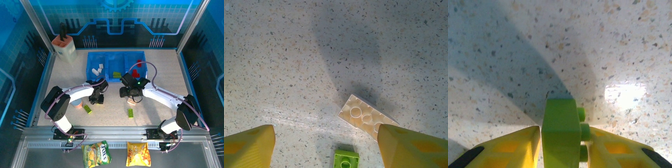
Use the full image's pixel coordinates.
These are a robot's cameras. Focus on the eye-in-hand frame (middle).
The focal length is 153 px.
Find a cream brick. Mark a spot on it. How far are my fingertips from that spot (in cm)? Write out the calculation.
Where the fingertips would meet: pixel (325, 132), depth ≈ 9.3 cm
Cream brick: pixel (366, 117), depth ≈ 17.5 cm
Ahead = object depth - fingertip depth = 17.5 - 9.3 = 8.2 cm
Right of the fingertips ≈ 4.7 cm
Down from the fingertips ≈ 1.3 cm
Total distance = √(ahead² + right² + down²) = √(8.2² + 4.7² + 1.3²) = 9.5 cm
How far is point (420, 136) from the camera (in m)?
0.072
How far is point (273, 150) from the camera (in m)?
0.220
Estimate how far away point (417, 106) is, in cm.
18.7
